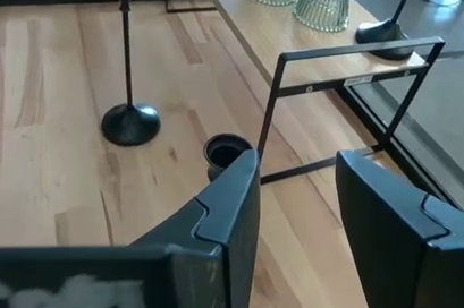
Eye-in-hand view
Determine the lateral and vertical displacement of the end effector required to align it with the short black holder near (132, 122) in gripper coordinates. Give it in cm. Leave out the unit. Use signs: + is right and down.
[-17.7, 11.7]
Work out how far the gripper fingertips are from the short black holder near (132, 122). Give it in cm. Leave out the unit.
37.6
